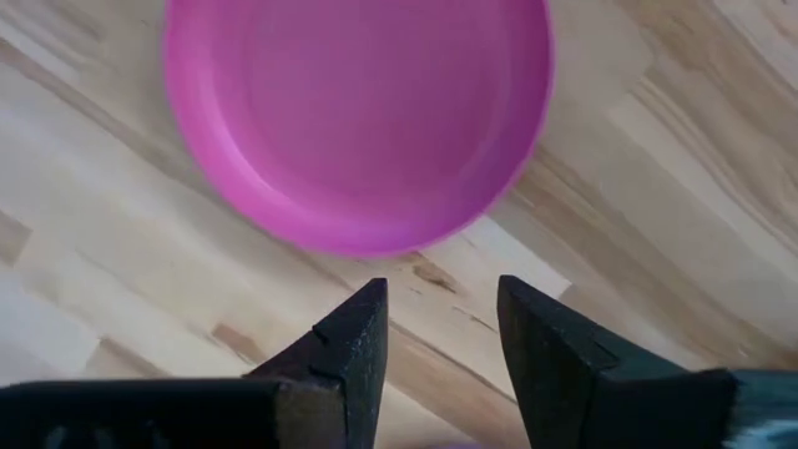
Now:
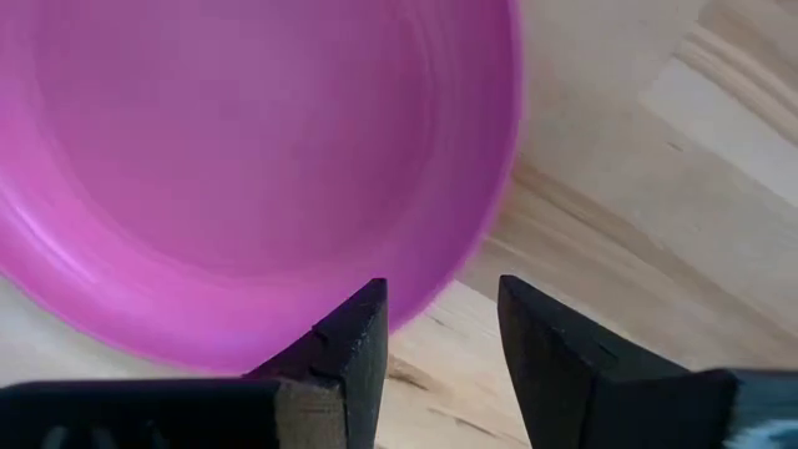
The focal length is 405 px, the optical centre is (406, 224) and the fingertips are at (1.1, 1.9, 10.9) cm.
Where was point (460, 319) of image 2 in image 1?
[484, 243]
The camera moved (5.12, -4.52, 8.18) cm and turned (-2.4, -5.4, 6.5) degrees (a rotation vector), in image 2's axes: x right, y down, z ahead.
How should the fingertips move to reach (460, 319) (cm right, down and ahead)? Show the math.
Match in image 1: (484, 243)
Lens distortion: small
With the camera's turn undone = (484, 243) rotated by (2.4, 5.4, -6.5) degrees = (525, 215)
Parallax in y = 215 - 319 = -104 px
Pixels from centre = 215 - 224 = -9 px
Depth = (focal length * move down - pixels from centre * move ahead) / parallax = (405 * (-4.52) - (-9) * 8.18) / (-104) = (-1830.6 - (-73.62)) / (-104) = -1756.98 / (-104) = 16.9 cm
Right of the camera = (x - centre x) * depth / focal length = (460 - 406) * 16.9 / 405 = 2.3 cm
Down from the camera = (y - centre y) * depth / focal length = (319 - 224) * 16.9 / 405 = 4.0 cm
Offset = (right, down, depth) - fingertips = (2.3, 4.0, 16.9) - (1.1, 1.9, 10.9) = (1.2, 2.1, 6.0) cm
Between the fingers? no
